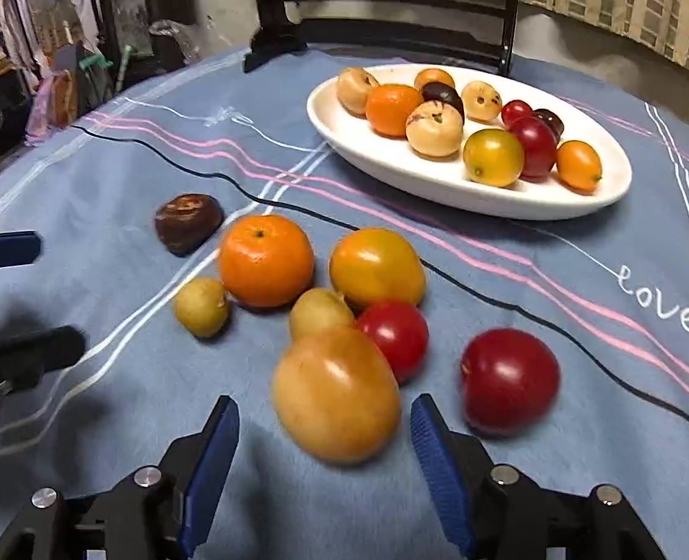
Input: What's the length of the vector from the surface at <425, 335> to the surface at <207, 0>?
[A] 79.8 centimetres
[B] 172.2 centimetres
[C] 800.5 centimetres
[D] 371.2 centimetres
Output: B
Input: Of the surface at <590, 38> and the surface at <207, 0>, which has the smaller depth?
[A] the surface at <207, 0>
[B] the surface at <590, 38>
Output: B
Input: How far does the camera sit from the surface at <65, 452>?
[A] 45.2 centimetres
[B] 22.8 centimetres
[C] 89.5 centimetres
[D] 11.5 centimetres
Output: D
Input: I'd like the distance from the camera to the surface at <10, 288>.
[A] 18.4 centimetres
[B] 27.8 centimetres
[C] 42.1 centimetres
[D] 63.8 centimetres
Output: A
